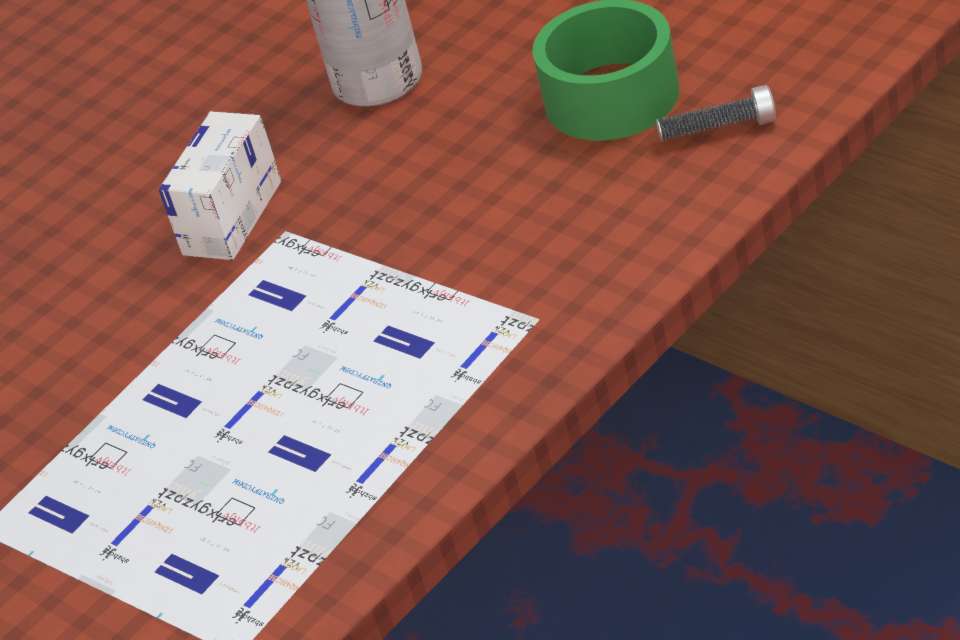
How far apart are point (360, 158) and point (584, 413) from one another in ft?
0.986

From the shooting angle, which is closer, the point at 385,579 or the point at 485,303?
the point at 385,579

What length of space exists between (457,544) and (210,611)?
14.6cm

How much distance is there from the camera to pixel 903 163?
2.029m

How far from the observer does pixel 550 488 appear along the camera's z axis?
2339 mm

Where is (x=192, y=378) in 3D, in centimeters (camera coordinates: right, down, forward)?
(-18.1, 3.7, 148.5)

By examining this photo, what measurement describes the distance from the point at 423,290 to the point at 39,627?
0.328 m

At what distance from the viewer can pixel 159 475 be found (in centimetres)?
142.6

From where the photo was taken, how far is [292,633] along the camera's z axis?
131.2 centimetres

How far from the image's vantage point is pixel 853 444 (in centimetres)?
230.4

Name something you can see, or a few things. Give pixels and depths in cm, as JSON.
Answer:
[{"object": "bolt", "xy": [721, 115], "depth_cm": 155.0}]

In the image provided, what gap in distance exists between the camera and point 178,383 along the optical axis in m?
1.484

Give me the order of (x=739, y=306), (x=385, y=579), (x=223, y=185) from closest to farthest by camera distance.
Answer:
(x=385, y=579) → (x=223, y=185) → (x=739, y=306)

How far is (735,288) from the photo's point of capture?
91.02 inches

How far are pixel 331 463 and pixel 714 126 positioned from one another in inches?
14.05

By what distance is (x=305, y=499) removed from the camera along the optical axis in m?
1.387

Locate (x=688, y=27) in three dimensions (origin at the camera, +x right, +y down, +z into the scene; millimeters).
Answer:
(146, -205, 1656)

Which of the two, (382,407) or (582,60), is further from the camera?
(582,60)
